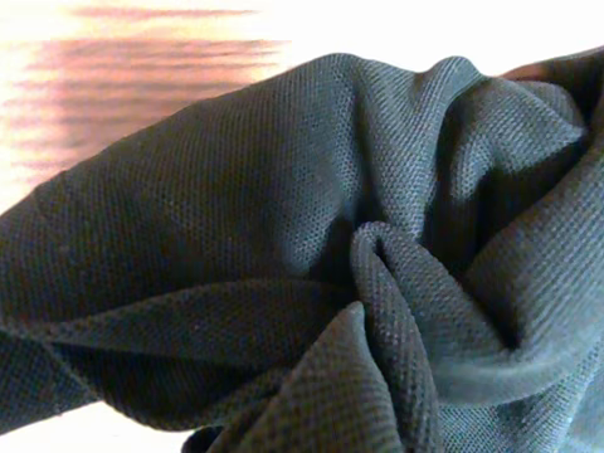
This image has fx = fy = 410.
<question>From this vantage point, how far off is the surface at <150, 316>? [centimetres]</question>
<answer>9.5 centimetres</answer>
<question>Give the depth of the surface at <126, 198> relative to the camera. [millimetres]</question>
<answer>96 millimetres</answer>
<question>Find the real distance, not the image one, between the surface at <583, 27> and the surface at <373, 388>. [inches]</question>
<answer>4.1 inches</answer>
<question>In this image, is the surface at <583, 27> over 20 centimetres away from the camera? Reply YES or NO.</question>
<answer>NO</answer>
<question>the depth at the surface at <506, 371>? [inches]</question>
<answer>3.3 inches</answer>
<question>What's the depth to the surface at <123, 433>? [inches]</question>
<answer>5.4 inches</answer>
